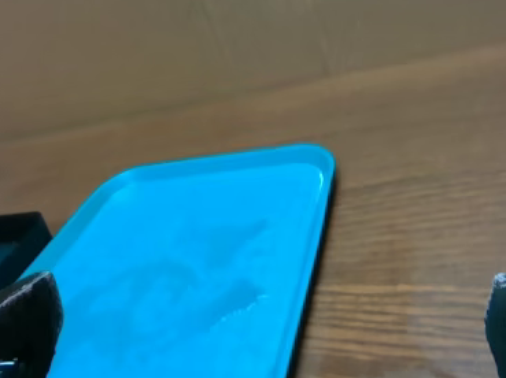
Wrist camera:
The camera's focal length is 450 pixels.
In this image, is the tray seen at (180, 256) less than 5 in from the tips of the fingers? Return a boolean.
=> False
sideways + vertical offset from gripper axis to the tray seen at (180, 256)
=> 3.3 in to the left, 7.7 in down
